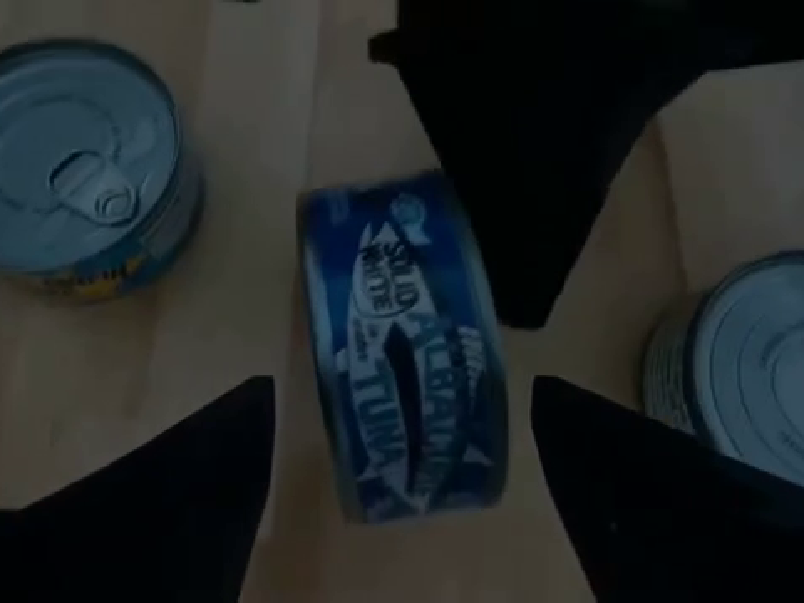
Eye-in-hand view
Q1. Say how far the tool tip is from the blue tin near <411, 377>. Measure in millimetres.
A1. 6 mm

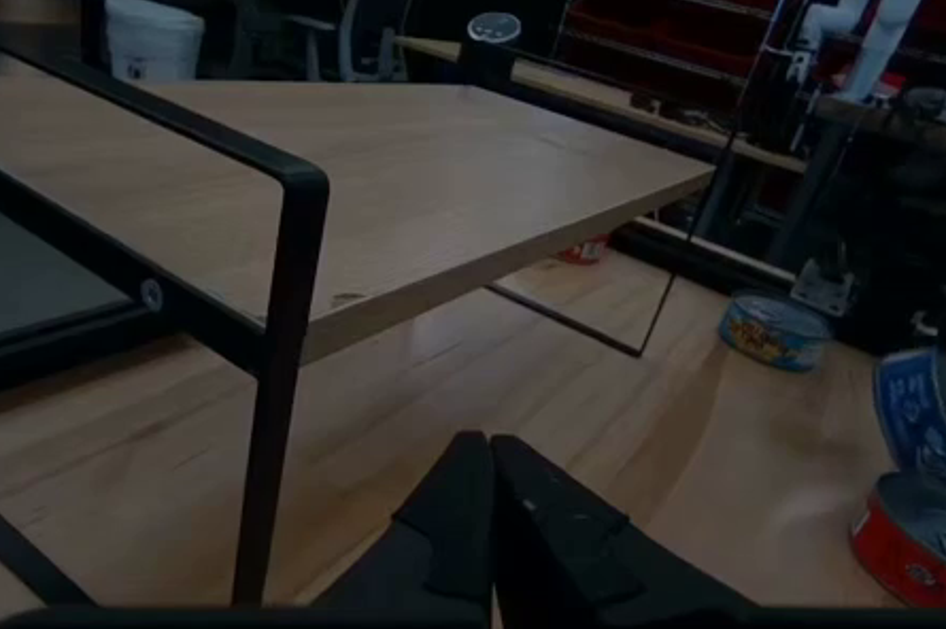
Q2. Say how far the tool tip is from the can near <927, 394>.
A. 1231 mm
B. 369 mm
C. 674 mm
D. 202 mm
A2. B.

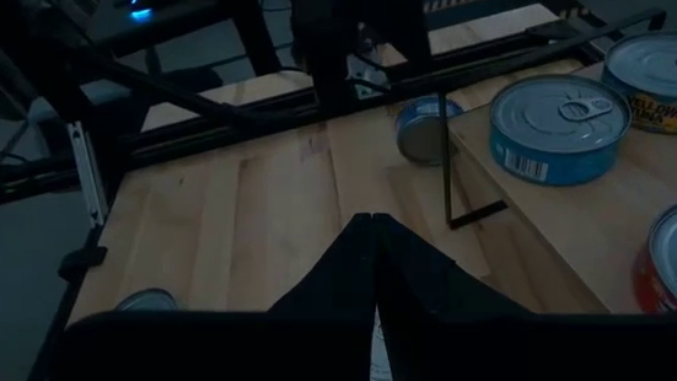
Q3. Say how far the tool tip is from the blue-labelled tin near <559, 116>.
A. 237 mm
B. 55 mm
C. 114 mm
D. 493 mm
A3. A.

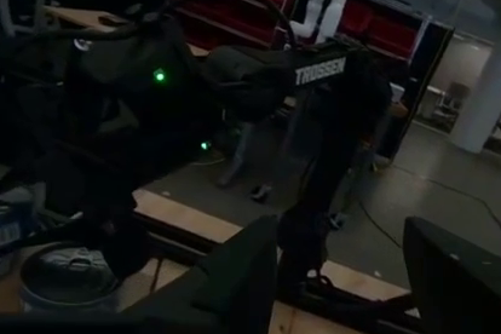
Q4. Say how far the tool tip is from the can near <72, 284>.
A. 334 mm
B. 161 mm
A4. A.

